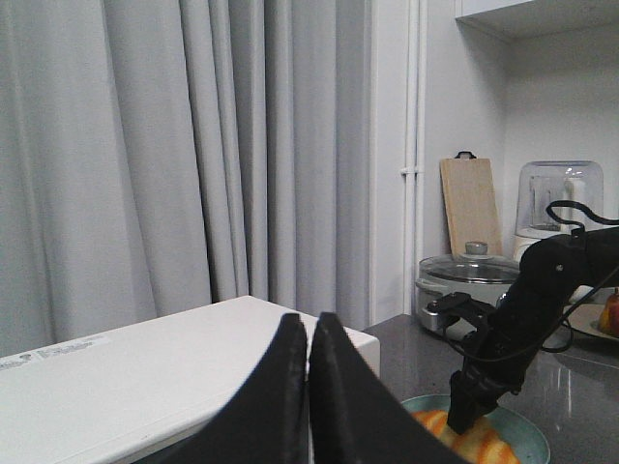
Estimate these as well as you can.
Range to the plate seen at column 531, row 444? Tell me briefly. Maybe 59.1 centimetres.
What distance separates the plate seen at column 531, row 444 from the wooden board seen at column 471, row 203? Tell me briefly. Roughly 81.8 centimetres.
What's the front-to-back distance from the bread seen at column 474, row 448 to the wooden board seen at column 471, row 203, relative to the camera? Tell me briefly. Around 74.7 centimetres, I think.
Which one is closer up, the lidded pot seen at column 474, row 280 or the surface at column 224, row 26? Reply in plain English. The surface at column 224, row 26, by the look of it.
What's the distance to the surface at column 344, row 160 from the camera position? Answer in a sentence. I'd estimate 97.8 centimetres.
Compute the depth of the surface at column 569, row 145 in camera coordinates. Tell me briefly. About 141.9 centimetres from the camera.
